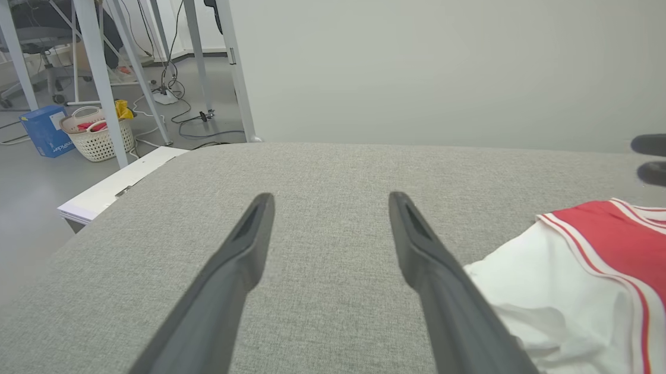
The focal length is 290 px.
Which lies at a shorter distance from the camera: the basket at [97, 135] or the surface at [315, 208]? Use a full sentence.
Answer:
Weighing the basket at [97, 135] against the surface at [315, 208] for camera distance, the nearer is the surface at [315, 208].
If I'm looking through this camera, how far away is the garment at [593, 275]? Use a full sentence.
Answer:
The range from the camera to the garment at [593, 275] is 22cm.
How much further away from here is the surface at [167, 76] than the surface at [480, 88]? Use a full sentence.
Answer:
The depth of the surface at [167, 76] minus the depth of the surface at [480, 88] comes out to 138cm.
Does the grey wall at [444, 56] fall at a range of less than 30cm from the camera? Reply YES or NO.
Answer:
NO
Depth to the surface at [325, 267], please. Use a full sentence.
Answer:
The distance from the camera to the surface at [325, 267] is 23cm.
